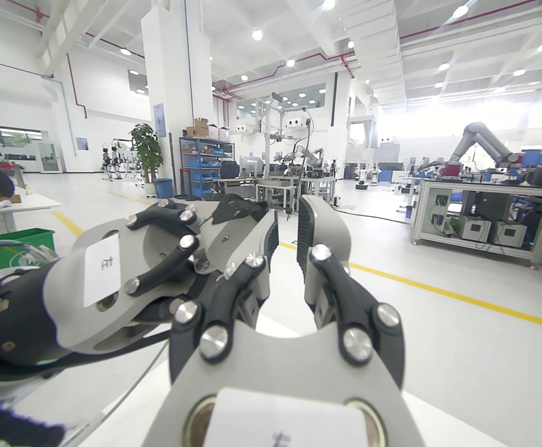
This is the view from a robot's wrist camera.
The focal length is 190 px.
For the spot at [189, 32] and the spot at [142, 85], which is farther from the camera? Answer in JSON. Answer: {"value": "spot at [142, 85]"}
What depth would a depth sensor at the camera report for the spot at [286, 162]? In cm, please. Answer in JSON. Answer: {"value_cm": 453}
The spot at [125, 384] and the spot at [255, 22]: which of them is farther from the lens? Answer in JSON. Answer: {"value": "spot at [255, 22]"}
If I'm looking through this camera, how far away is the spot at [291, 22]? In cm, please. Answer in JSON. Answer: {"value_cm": 469}
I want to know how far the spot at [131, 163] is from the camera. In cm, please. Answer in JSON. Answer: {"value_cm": 605}
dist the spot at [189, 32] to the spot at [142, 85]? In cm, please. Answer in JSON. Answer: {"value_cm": 341}
